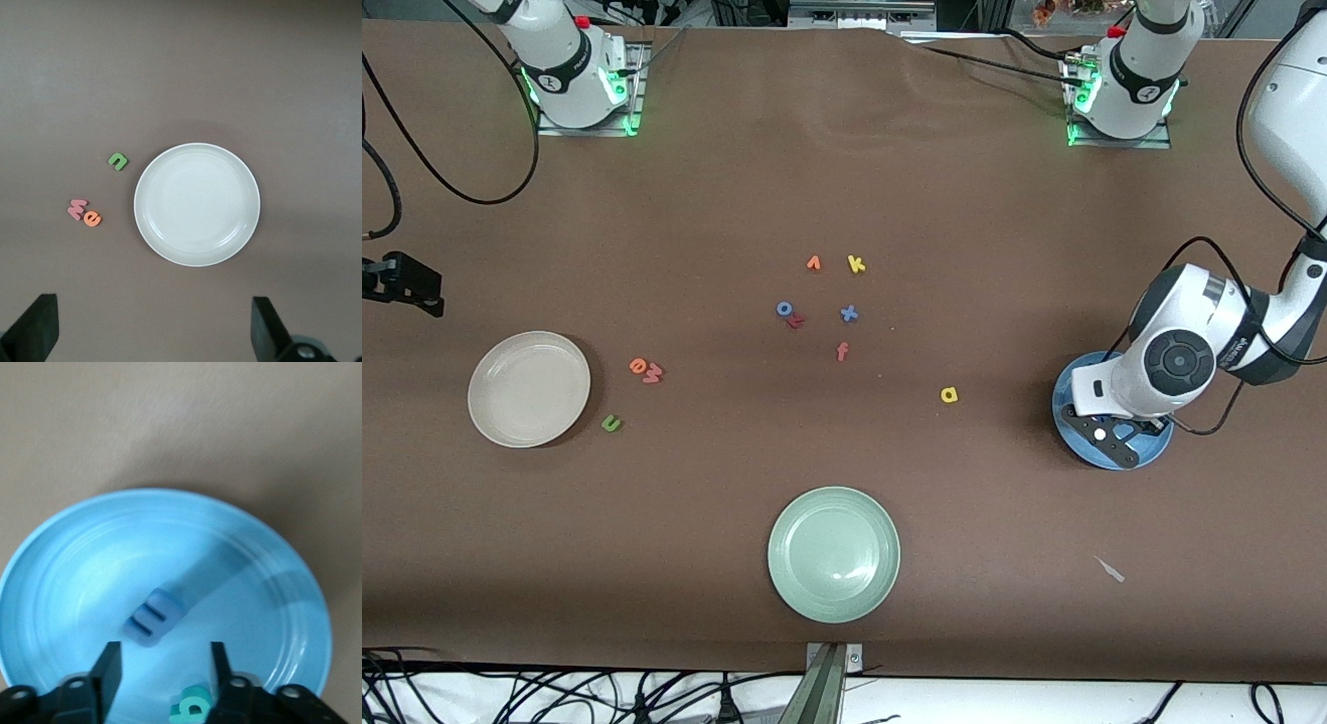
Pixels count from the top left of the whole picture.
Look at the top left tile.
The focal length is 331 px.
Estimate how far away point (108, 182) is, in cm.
53.8
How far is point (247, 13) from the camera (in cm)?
50.2
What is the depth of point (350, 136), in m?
0.526
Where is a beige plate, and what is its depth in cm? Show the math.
Location: (196, 203)
Opposite edges: (134, 205), (260, 205)
Apparent size = 260 - 134 = 126 px
Real size ≈ 19.9 cm
Depth = focal length · real size / apparent size = 331 · 19.9 / 126 = 52.3 cm
